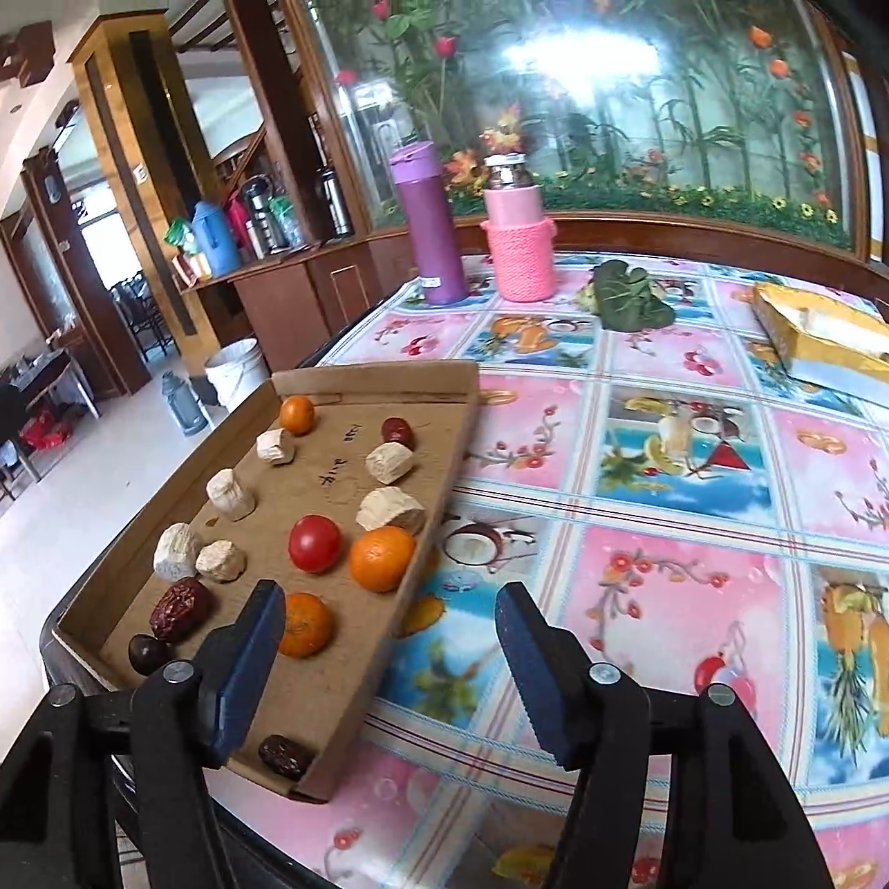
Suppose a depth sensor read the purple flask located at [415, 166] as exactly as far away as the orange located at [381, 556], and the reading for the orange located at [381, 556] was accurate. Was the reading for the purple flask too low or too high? too low
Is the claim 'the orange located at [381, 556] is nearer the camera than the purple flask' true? yes
